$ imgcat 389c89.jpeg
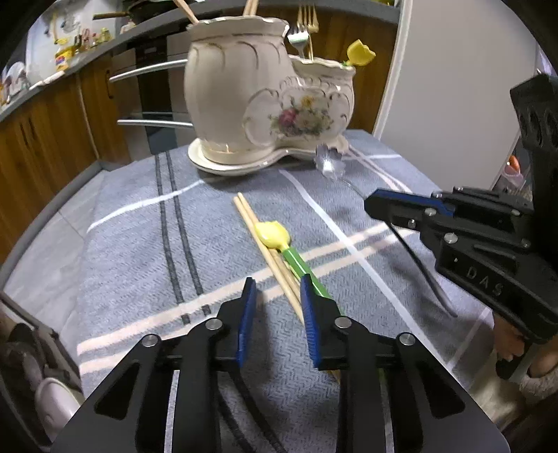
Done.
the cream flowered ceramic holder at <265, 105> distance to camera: 147 millimeters
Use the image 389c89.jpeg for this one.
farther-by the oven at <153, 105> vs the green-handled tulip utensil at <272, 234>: 437 millimeters
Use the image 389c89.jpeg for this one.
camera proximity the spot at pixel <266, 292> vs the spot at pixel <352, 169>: The spot at pixel <266, 292>
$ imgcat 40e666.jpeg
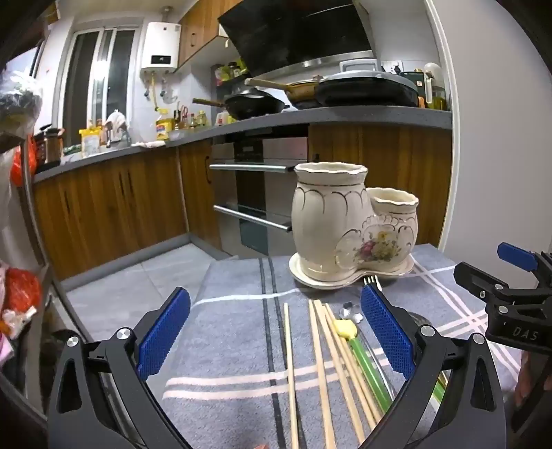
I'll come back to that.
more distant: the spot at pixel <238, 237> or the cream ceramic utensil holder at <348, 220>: The spot at pixel <238, 237>
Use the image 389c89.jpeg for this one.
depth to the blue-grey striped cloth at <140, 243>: 143 millimeters
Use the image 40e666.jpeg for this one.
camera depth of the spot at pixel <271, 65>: 1112 millimeters
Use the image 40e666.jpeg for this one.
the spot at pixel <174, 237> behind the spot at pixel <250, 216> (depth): 569 millimeters
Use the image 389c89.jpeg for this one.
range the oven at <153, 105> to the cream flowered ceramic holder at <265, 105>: 730 millimeters
